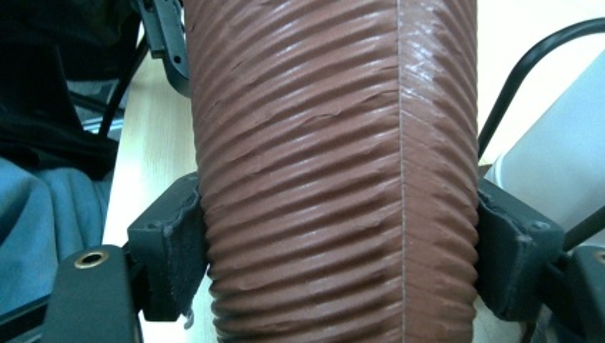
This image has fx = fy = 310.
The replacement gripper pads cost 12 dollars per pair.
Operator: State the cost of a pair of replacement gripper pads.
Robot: 12 dollars
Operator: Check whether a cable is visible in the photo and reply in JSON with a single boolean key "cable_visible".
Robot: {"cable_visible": true}
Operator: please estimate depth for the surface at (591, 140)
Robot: 124 millimeters.
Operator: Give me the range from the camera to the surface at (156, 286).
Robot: 66 millimeters.
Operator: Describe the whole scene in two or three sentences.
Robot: A brown, cup-like object with a ridged surface fills the middle of the view, with black gripper fingers on either side of it. Behind it is a pale wooden surface, with a black cable and a light grey object on the right. Blue fabric and dark shapes can be seen on the left.
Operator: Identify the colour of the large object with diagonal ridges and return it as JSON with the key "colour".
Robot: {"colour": "brown"}
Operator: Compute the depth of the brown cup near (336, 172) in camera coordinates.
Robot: 57 millimeters.
